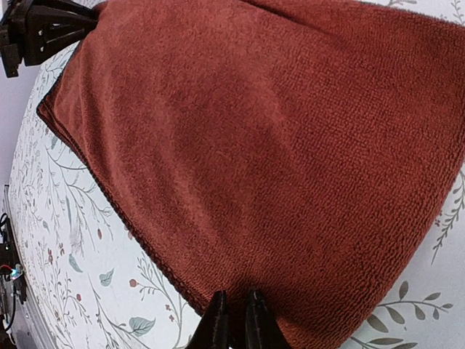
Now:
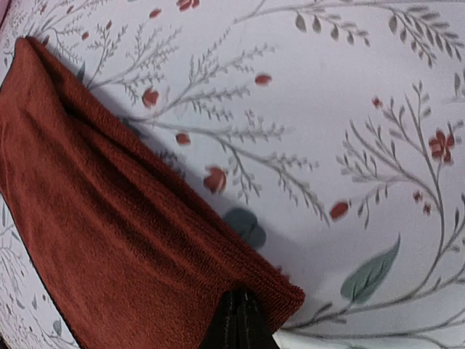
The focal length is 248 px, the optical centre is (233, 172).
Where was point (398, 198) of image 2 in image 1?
out of view
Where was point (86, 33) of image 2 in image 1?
out of view
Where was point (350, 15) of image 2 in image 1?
out of view
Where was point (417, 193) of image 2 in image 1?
out of view
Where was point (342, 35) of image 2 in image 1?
out of view
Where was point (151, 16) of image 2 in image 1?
out of view
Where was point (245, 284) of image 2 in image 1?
moved
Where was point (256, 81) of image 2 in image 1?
out of view
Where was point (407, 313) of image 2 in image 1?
out of view
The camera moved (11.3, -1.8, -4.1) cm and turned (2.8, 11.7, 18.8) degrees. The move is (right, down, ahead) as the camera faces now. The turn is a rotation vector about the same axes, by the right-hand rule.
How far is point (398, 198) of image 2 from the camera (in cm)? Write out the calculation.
Match in image 1: out of view, so can't triangulate
Depth ≈ 8.0 cm
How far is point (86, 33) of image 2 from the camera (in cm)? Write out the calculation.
Match in image 1: out of view, so can't triangulate
Depth ≈ 14.3 cm
